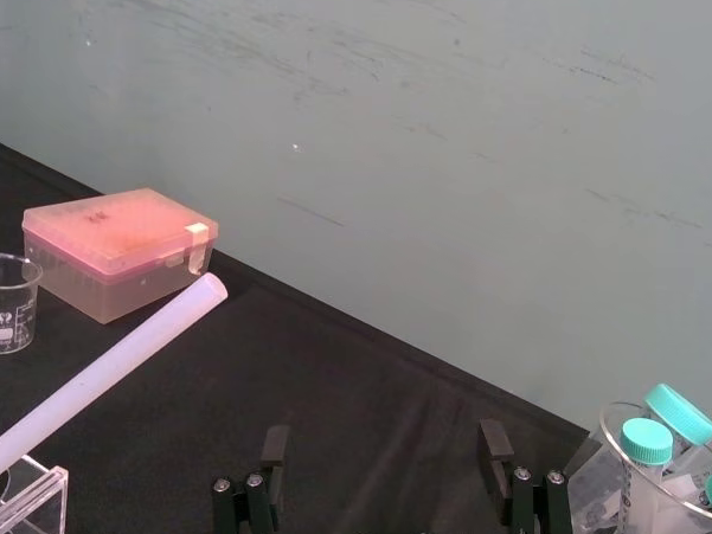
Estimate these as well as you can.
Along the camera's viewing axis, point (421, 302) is 72.2 cm out.
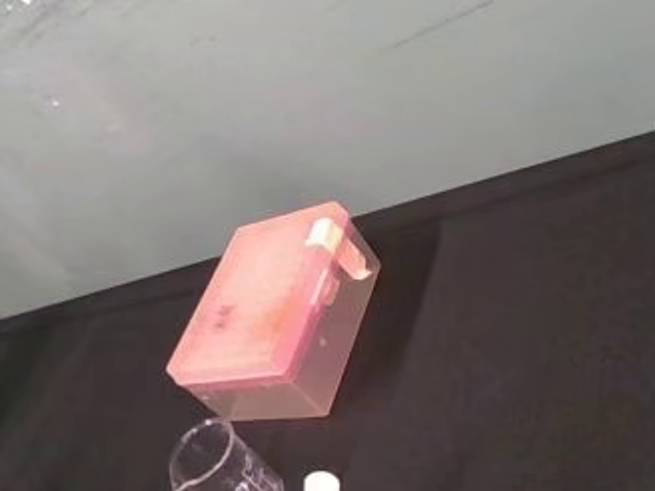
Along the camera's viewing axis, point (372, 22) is 75.2 cm out.
